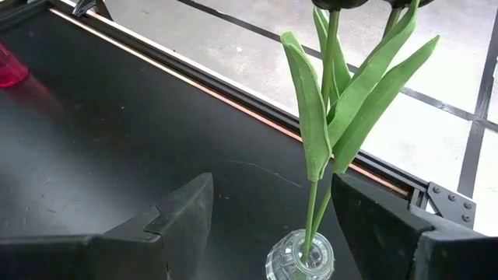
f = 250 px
1. Does the left side of the frame lie nearer to the leaf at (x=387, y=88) than the right side does?
No
2. Which sideways error, right or left from the camera's view, does the leaf have when the gripper is the reference?
Right
